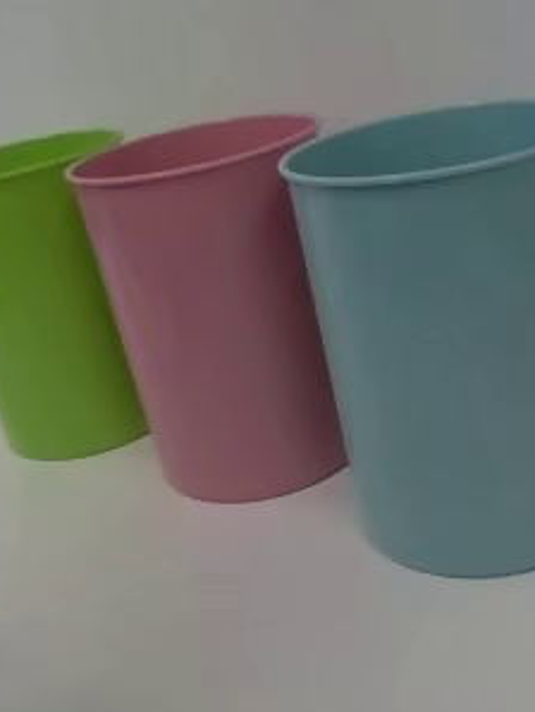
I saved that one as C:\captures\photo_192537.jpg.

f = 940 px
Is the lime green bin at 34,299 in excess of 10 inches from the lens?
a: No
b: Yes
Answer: b
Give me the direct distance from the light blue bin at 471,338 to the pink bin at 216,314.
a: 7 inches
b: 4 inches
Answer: a
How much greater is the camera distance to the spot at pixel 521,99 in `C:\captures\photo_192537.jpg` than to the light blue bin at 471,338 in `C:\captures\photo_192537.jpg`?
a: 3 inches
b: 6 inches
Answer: b
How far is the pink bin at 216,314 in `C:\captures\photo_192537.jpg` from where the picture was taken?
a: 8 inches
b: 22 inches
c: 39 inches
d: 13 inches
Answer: b
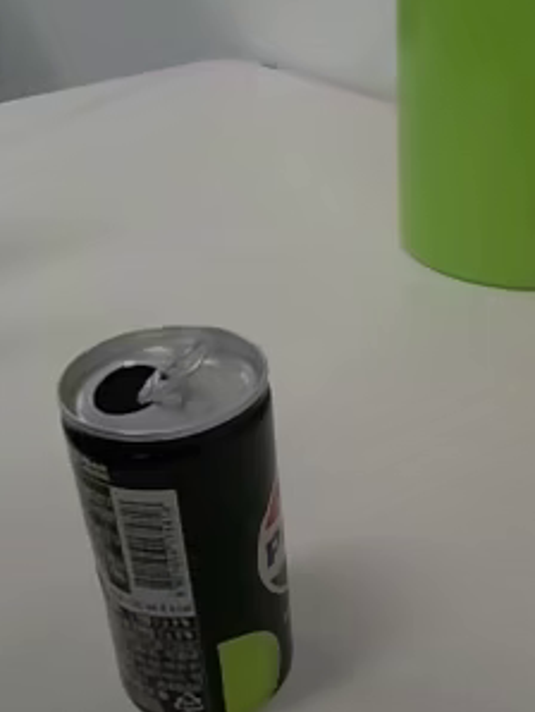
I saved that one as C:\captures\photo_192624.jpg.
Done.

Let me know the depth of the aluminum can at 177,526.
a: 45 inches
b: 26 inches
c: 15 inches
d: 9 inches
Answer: d
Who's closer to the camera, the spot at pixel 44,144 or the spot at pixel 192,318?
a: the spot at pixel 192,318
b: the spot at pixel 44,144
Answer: a
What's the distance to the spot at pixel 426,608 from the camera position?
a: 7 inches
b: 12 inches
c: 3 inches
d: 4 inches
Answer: b
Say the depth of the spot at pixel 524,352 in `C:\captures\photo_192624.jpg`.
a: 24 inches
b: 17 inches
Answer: b
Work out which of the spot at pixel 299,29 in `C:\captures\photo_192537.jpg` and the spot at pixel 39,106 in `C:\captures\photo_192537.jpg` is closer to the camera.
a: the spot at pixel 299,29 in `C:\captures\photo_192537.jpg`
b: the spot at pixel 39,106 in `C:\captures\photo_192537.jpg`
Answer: a
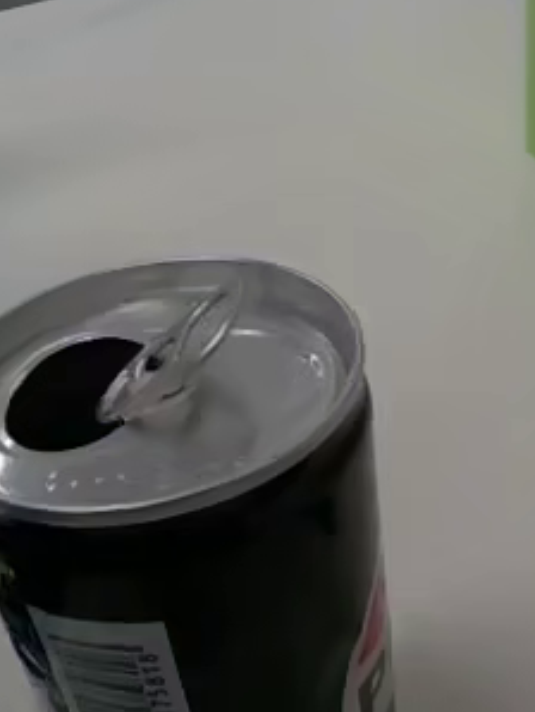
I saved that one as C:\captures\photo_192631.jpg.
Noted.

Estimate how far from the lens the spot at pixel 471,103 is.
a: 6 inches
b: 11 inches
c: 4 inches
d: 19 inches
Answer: d
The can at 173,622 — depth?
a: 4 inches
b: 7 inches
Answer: a
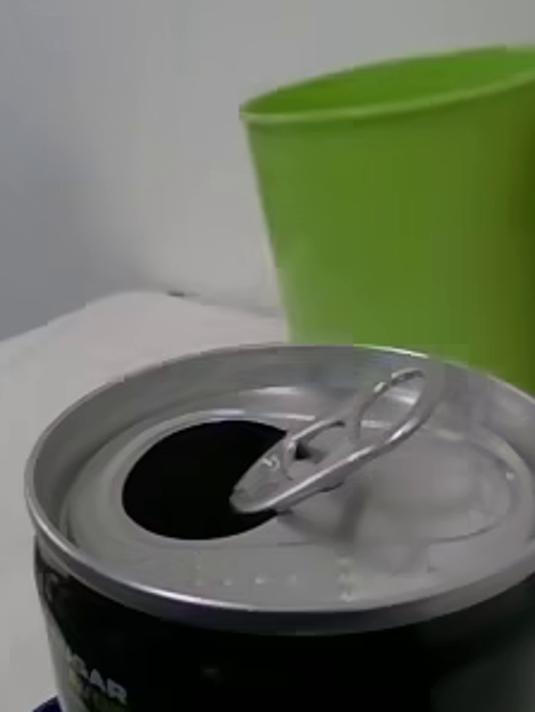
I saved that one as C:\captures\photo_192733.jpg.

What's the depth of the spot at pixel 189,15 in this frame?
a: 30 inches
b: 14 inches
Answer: a
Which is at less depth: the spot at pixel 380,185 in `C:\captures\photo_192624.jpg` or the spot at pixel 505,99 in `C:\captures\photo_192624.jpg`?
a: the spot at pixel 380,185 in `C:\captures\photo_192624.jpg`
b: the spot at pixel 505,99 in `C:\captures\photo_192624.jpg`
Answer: b
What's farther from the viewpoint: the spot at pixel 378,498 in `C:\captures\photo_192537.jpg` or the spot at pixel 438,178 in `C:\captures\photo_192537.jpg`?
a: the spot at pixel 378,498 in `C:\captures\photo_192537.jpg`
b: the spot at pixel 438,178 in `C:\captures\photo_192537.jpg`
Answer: a
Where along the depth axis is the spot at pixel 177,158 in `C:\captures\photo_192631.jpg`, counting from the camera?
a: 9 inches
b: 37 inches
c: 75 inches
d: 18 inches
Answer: d
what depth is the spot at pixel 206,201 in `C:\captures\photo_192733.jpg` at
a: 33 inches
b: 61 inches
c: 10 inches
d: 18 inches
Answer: a
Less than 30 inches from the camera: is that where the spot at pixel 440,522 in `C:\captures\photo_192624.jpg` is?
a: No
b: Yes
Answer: b
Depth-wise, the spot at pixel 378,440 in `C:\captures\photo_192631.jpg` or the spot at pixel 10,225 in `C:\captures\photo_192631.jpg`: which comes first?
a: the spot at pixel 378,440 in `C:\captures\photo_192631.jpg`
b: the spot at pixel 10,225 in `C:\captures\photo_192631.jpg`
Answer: a
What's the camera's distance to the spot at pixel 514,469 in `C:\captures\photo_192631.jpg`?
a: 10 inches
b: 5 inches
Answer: a
